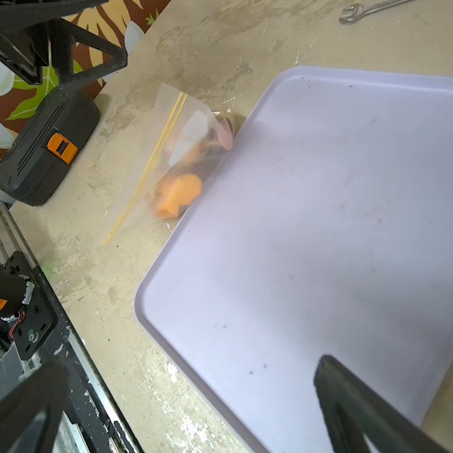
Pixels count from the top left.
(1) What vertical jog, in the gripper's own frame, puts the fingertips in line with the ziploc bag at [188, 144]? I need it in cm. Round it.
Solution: Up: 3 centimeters.
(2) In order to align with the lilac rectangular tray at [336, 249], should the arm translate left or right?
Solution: Right.
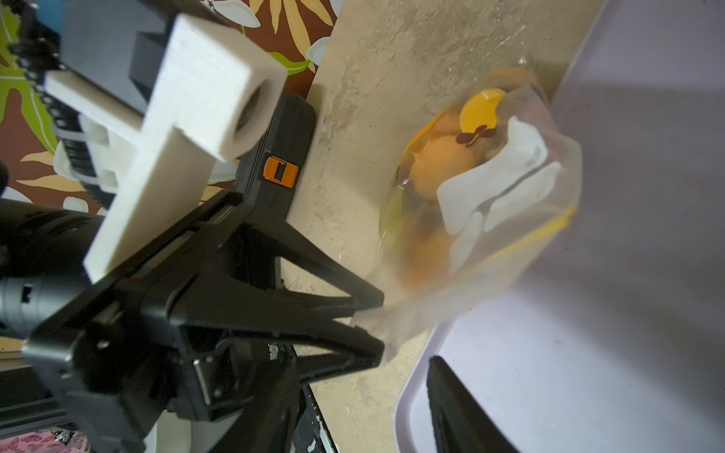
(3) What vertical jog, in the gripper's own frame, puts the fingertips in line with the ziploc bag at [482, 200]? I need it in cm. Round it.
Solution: Up: 4 centimeters.
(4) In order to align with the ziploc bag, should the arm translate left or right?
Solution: Right.
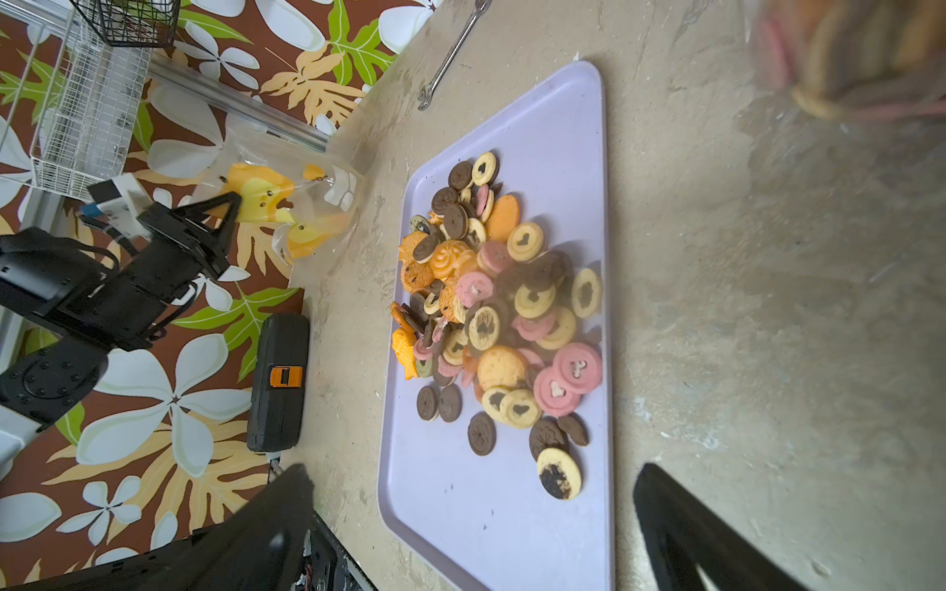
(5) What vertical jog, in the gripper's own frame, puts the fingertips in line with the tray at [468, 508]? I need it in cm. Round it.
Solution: Down: 19 centimeters.
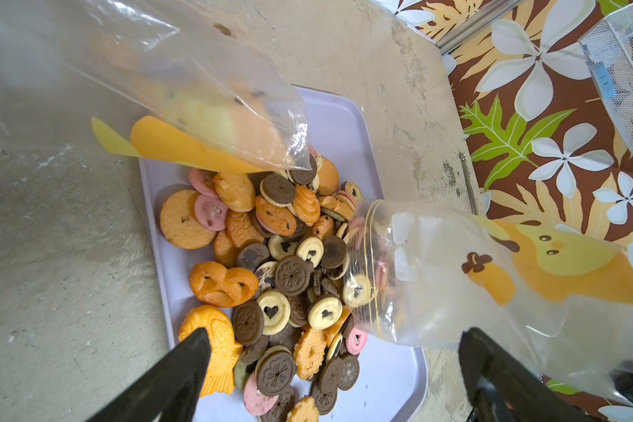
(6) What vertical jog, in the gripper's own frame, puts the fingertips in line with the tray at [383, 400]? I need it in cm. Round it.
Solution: Down: 24 centimeters.
